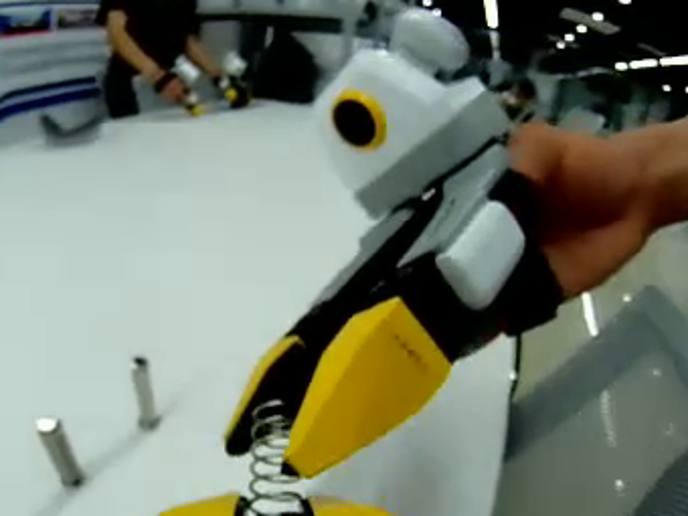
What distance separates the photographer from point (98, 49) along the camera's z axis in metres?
2.06

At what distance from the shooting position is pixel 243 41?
3177mm

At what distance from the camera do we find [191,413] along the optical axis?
0.27m

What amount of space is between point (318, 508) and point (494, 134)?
152 millimetres

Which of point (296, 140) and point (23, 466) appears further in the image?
point (296, 140)

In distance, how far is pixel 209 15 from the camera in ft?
7.47

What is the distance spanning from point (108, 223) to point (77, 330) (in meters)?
0.24

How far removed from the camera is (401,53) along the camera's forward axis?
0.17m

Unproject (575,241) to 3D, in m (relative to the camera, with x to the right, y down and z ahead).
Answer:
(0.109, -0.010, 0.181)

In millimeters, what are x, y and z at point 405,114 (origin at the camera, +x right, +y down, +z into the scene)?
(26, -57, 164)

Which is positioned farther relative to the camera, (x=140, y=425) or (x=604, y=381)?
(x=604, y=381)

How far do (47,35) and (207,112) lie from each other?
1339 millimetres

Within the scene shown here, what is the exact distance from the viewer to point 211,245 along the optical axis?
0.50 meters

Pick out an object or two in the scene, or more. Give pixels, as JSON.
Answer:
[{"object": "small spring", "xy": [274, 498]}]

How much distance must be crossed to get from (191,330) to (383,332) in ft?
0.93

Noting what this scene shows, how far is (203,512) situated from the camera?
82 millimetres

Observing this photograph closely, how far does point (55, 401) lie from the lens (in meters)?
0.25

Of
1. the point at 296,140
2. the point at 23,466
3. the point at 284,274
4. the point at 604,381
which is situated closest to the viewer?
the point at 23,466
